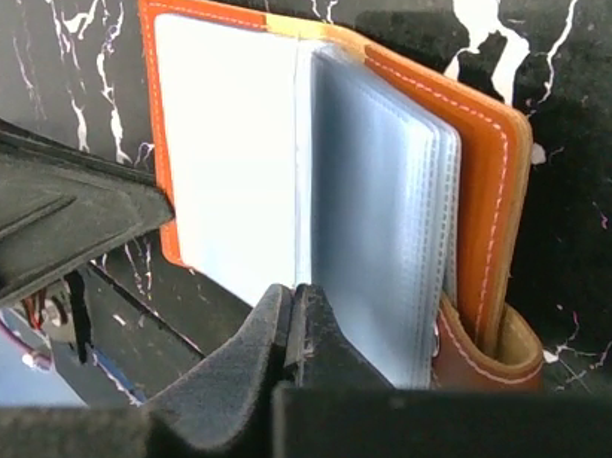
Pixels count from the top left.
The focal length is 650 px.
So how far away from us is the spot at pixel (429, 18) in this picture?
Around 0.151 m.
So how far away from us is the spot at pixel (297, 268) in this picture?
Around 0.189 m.
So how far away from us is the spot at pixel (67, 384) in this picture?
Around 0.460 m.
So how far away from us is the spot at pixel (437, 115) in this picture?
Around 0.135 m.
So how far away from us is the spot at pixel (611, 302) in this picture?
Around 0.141 m.
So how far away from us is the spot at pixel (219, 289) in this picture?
Around 0.263 m.
